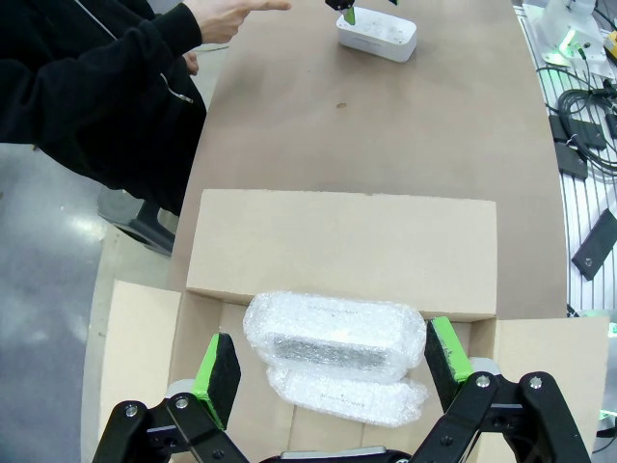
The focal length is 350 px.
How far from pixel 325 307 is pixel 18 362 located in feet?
7.971

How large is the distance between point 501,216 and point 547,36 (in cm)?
60.7

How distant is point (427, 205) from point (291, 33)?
0.469 meters

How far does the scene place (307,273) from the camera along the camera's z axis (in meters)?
0.362

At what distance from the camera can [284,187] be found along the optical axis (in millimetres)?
517

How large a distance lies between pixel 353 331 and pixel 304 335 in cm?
4.6

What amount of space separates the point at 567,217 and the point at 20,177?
3.119 m

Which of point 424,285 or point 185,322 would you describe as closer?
point 424,285

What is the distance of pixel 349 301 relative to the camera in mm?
331

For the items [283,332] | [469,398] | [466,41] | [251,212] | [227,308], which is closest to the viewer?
[469,398]

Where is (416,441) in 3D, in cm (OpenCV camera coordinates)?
(14.2, 26.5, 38.2)

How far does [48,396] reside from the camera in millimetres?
1511

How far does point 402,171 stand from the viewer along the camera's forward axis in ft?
1.599

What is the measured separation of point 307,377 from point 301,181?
0.922 ft

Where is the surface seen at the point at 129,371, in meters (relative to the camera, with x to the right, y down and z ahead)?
(-0.224, 0.171, 0.378)

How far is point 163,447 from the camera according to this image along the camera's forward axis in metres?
0.088

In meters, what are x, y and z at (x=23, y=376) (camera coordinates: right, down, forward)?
(-1.837, 0.910, 1.578)

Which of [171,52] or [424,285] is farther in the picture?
[171,52]

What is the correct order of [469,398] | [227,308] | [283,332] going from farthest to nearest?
1. [227,308]
2. [283,332]
3. [469,398]

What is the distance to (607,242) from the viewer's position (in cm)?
50.3

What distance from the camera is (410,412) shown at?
32.6 centimetres

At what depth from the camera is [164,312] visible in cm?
38.5

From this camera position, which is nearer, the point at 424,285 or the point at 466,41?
the point at 424,285
